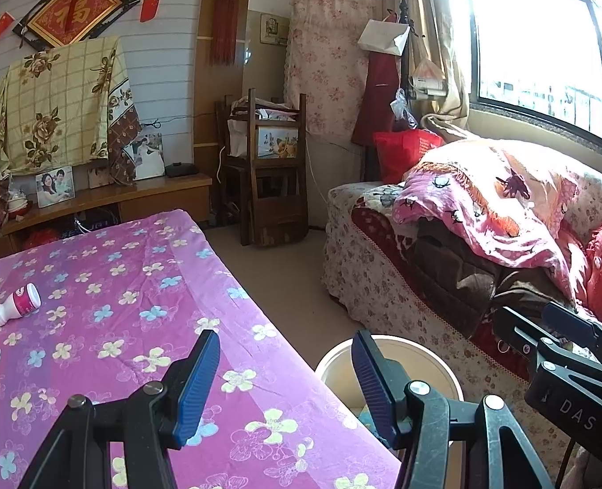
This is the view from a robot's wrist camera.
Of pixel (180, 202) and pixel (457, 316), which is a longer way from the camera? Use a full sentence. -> Of pixel (180, 202) and pixel (457, 316), the one farther from the camera is pixel (180, 202).
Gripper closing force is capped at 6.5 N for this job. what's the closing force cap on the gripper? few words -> 6.5 N
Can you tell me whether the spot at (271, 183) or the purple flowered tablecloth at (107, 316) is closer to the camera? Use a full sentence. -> Looking at the spot at (271, 183) and the purple flowered tablecloth at (107, 316), the camera sits closer to the purple flowered tablecloth.
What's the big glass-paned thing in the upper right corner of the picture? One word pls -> Window
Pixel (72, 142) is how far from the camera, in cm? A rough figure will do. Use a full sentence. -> Measured from the camera, pixel (72, 142) is 104 cm away.
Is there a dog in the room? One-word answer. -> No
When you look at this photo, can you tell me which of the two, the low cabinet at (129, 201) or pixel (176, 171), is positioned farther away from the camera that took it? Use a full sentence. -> Between the low cabinet at (129, 201) and pixel (176, 171), the one lying at greater depth is pixel (176, 171).
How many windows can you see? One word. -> One
